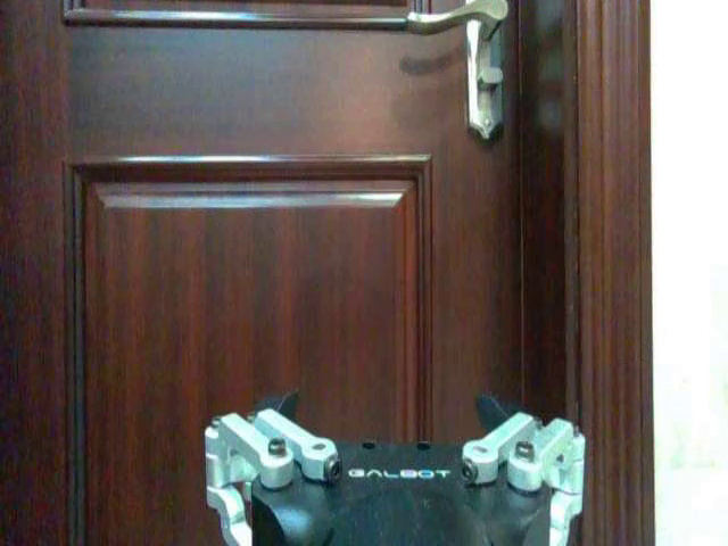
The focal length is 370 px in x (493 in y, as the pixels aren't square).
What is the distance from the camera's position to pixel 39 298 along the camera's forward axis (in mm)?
454

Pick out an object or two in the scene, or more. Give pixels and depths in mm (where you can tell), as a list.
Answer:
- door panel (250, 296): 468 mm
- metal handle (458, 17)

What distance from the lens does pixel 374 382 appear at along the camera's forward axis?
47.6 cm

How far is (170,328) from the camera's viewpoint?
18.29 inches

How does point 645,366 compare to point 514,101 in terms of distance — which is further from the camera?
point 514,101

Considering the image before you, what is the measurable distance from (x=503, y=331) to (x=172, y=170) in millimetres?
447

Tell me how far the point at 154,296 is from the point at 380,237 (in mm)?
291

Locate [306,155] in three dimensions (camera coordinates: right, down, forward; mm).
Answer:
(-81, -117, 468)

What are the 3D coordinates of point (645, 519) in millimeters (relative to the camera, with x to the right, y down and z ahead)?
(261, 171, 349)

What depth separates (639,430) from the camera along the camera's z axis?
35.2 cm

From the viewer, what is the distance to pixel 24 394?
0.454 meters

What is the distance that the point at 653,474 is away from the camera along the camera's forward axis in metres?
0.349

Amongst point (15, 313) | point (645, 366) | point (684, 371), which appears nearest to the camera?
point (645, 366)

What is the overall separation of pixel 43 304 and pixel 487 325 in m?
0.556

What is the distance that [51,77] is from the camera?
0.453 metres

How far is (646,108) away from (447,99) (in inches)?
8.29

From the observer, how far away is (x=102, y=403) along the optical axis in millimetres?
463

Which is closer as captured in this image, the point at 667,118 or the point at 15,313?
the point at 667,118
